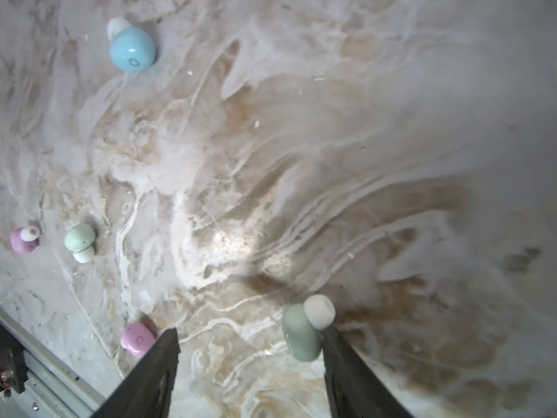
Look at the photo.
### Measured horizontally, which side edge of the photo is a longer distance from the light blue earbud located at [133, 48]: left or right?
right

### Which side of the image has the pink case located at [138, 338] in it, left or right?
left

